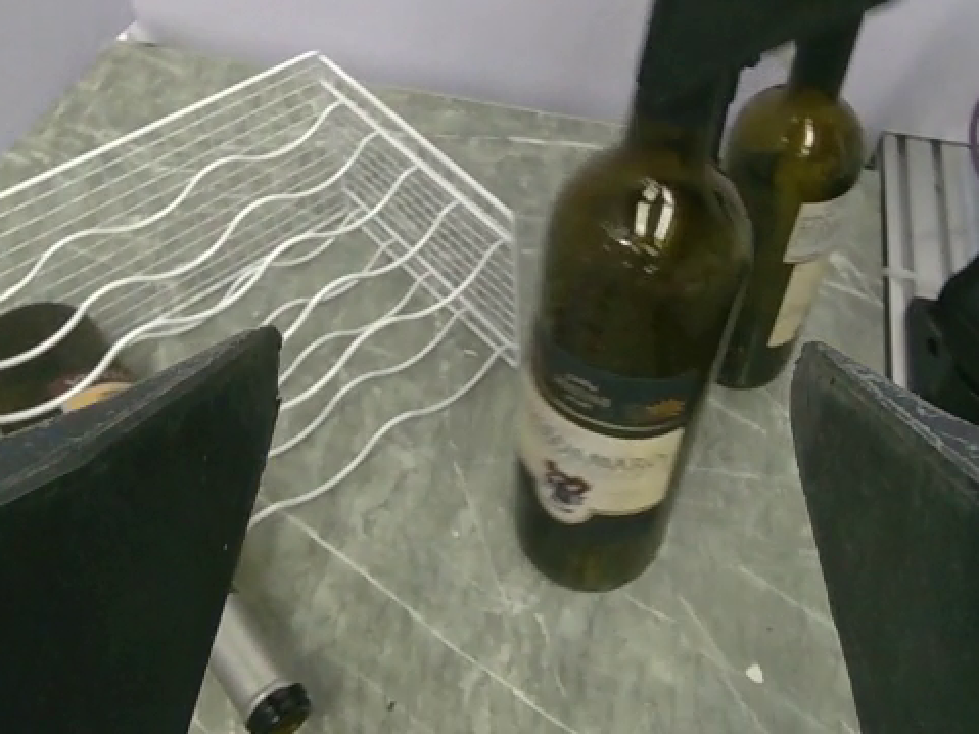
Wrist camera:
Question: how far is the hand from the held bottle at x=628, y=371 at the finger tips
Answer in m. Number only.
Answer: 0.171

